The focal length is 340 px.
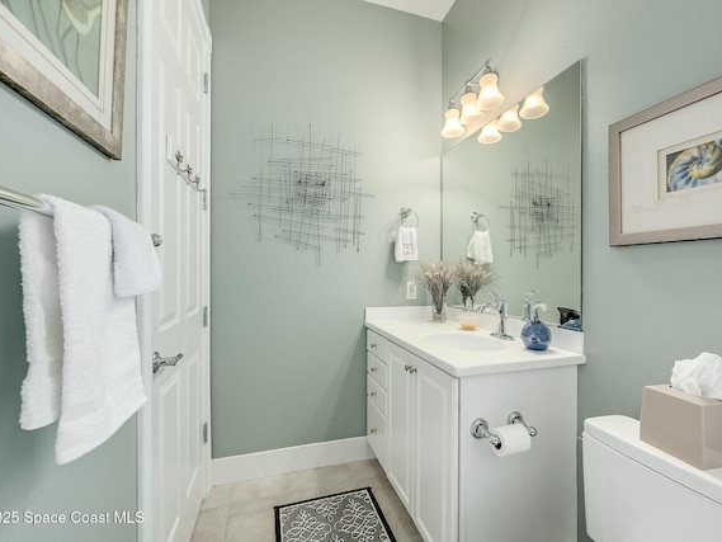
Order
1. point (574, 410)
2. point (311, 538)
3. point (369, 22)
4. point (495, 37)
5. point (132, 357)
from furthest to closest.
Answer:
point (369, 22) → point (495, 37) → point (311, 538) → point (574, 410) → point (132, 357)

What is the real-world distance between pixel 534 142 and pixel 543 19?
0.53 metres

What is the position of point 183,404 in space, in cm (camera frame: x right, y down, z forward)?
(-73, 55, 144)

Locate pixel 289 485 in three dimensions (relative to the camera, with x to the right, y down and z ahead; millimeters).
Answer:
(-392, 1203, 1920)

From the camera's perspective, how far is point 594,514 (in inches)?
38.4

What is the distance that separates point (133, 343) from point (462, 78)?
2230 mm

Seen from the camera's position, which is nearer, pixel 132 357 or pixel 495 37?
pixel 132 357

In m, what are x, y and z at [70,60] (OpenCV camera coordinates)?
(-0.52, -0.38, 0.64)

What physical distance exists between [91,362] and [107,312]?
11 cm

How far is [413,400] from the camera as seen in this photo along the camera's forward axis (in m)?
1.45

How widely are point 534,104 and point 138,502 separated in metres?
2.06

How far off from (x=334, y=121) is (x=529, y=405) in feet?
6.13

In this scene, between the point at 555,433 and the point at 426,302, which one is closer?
the point at 555,433

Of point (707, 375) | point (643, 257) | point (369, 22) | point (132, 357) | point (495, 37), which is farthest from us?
point (369, 22)

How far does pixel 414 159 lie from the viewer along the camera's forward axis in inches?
89.5

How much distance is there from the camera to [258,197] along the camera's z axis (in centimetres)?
200

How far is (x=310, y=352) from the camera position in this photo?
2.09 metres

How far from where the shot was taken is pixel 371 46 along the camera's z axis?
2.19 meters

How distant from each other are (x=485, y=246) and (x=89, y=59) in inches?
69.0

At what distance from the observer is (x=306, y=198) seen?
6.78ft

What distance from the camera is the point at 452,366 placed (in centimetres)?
113

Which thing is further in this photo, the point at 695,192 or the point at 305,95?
the point at 305,95

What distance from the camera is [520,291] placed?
162 centimetres
